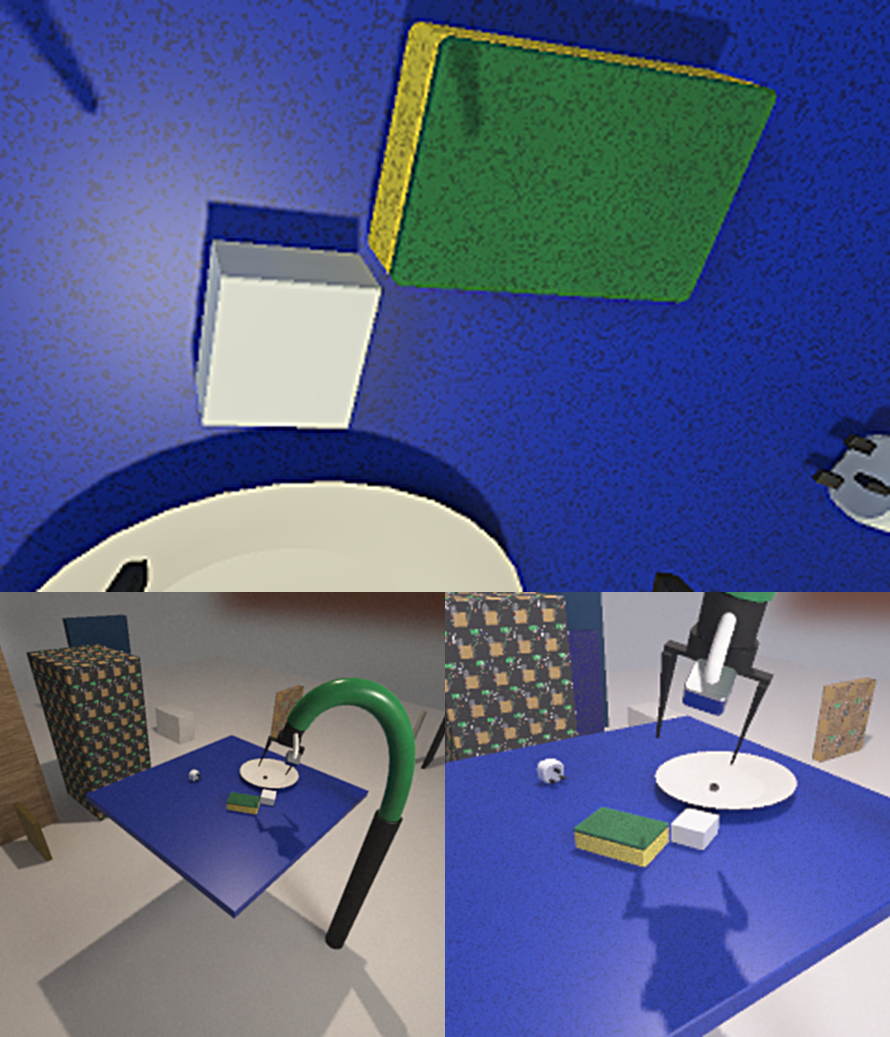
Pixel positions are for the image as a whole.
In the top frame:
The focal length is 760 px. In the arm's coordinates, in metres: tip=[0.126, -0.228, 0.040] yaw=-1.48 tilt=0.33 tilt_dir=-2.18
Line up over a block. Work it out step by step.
Block: at (284, 335)
Spot straight below the gripper: (295, 317)
Gap right in the picture ≈ -0.004 m
Gap up in the picture ≈ -0.006 m
Picture right, in the arm's axes = (cos(yaw), sin(yaw)) = (cos(-1.48), sin(-1.48)) = (0.091, -0.996)
Picture up, in the arm's axes = (-sin(yaw), cos(yaw)) = (0.996, 0.091)
Move = gap right · picture right + gap up · picture up = -0.004 · (0.091, -0.996) + (-0.006) · (0.996, 0.091) = (-0.006, 0.003) m
Target = tip + move = (0.126, -0.228) + (-0.006, 0.003) = (0.120, -0.225) m
Length of the move = √((-0.006)² + 0.003²) = 0.007 m
Lined up before moving (within 0.02 m)? 0.007 < 0.02, so yes
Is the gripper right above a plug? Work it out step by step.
Plug: at (885, 482)
Spot straight below the gripper: (295, 317)
Gap right in the picture ≈ 0.280 m
Gap up in the picture ≈ -0.118 m
Picture right, in the arm's axes = (cos(yaw), sin(yaw)) = (cos(-1.48), sin(-1.48)) = (0.091, -0.996)
Picture up, in the arm's axes = (-sin(yaw), cos(yaw)) = (0.996, 0.091)
Move = gap right · picture right + gap up · picture up = 0.280 · (0.091, -0.996) + (-0.118) · (0.996, 0.091) = (-0.092, -0.290) m
Target = tip + move = (0.126, -0.228) + (-0.092, -0.290) = (0.034, -0.518) m
Length of the move = √((-0.092)² + (-0.290)²) = 0.304 m
Lined up (within 0.02 m)? 0.304 ≥ 0.02, so no
